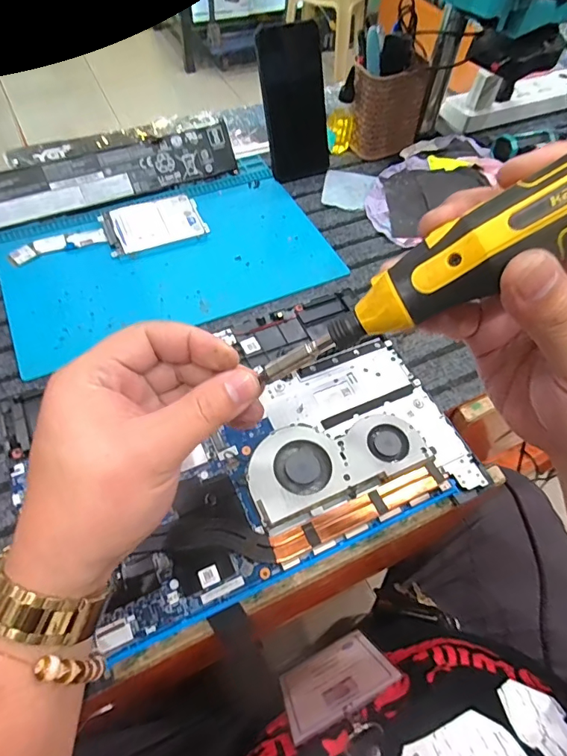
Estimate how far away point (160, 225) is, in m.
0.523
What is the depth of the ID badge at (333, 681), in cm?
40.2
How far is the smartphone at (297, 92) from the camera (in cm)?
56.8
